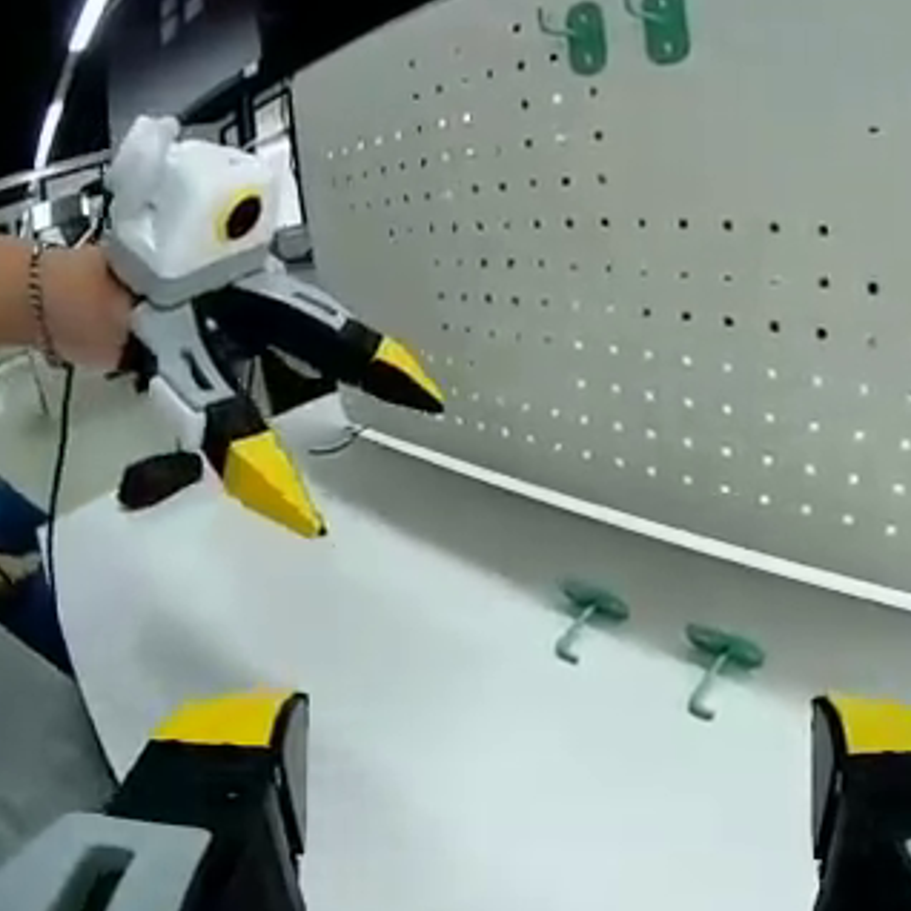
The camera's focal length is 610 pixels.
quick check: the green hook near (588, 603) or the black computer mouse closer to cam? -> The green hook
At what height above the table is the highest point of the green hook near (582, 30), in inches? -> Around 13.2 inches
